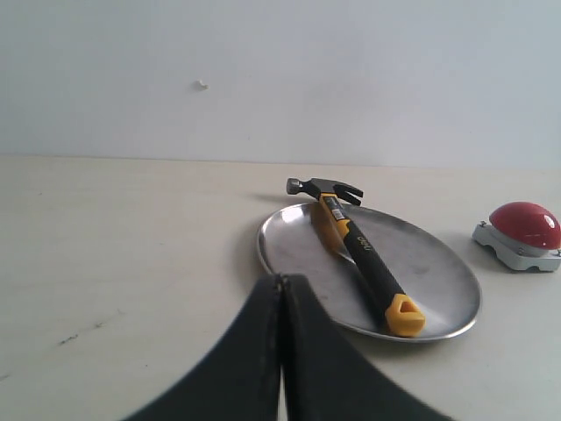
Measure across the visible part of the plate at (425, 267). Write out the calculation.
Real span ≈ 25.4 cm
Edges: (258, 234), (478, 308)
Apparent span = √((478 − 258)² + (308 − 234)²) = 232 px
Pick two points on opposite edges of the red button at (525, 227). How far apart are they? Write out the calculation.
Real span ≈ 5.6 cm
Edges: (521, 242), (534, 203)
Apparent span = √((534 − 521)² + (242 − 203)²) = 41 px
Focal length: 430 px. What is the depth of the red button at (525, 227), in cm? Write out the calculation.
Depth = focal length × real span / apparent span = 430 × 5.6 / 41 = 58.7 cm
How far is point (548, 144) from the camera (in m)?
0.95
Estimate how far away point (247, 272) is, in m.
0.47
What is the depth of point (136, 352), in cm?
35.2
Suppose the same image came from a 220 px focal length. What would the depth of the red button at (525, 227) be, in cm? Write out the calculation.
Depth = focal length × real span / apparent span = 220 × 5.6 / 41 = 30.0 cm
